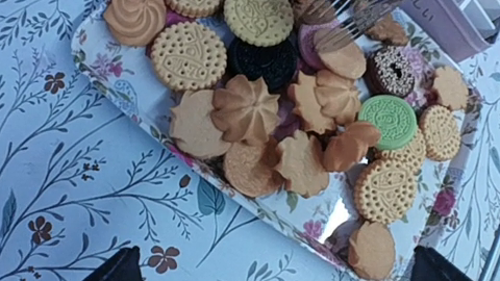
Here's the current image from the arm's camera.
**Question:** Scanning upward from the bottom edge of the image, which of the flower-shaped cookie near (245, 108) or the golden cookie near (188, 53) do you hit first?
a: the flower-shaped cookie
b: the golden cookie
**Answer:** a

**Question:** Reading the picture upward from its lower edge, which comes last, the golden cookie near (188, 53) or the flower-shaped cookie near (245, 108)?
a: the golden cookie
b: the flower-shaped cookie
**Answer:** a

